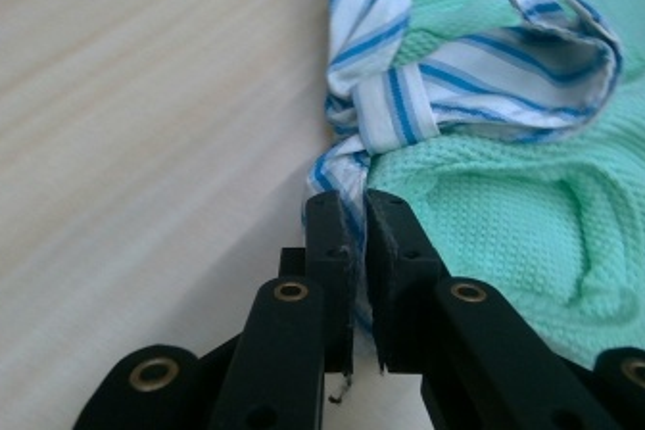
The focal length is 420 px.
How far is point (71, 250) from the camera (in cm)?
12.3
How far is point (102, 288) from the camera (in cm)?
12.0
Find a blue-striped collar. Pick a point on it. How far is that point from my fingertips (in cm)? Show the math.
Where the fingertips would meet: pixel (352, 227), depth ≈ 11.4 cm
Blue-striped collar: pixel (446, 85), depth ≈ 12.0 cm
Forward = object depth − fingertip depth = 12.0 − 11.4 = 0.6 cm
Right of the fingertips ≈ 2.8 cm
Down from the fingertips ≈ -4.1 cm
Total distance = √(forward² + right² + down²) = √(0.6² + 2.8² + (-4.1)²) = 5.0 cm
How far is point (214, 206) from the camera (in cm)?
13.1
